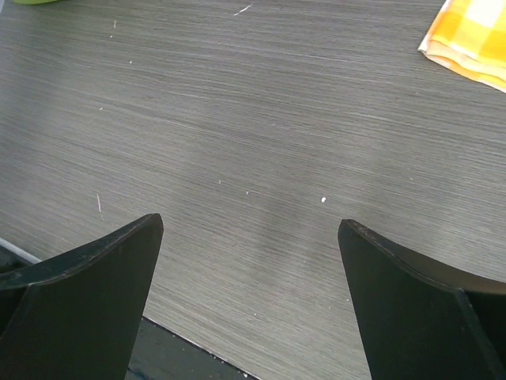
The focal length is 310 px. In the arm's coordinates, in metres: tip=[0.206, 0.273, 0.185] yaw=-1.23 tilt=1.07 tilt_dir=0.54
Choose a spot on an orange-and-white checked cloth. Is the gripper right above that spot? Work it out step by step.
Orange-and-white checked cloth: pixel (464, 39)
Going straight down, the gripper lands at: (309, 233)
Gap right in the picture ≈ 0.145 m
Gap up in the picture ≈ 0.170 m
Picture right, in the arm's axes = (cos(yaw), sin(yaw)) = (cos(-1.23), sin(-1.23)) = (0.334, -0.942)
Picture up, in the arm's axes = (-sin(yaw), cos(yaw)) = (0.942, 0.334)
Move = gap right × picture right + gap up × picture up = 0.145 × (0.334, -0.942) + 0.170 × (0.942, 0.334) = (0.209, -0.080) m
New position = tip + move = (0.206, 0.273) + (0.209, -0.080) = (0.415, 0.193) m
Length of the move = √(0.209² + (-0.080)²) = 0.224 m
Lined up (within 0.02 m)? 0.224 ≥ 0.02, so no
